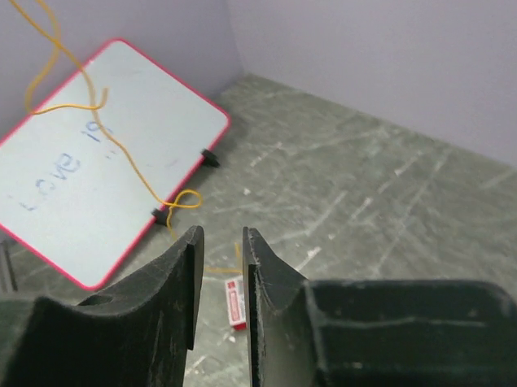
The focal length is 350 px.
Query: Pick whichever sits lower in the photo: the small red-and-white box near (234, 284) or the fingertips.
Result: The small red-and-white box near (234, 284) is lower in the photo.
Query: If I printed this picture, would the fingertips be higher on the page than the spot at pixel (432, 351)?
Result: Yes.
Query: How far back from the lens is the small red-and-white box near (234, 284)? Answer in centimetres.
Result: Looks like 50.1cm.
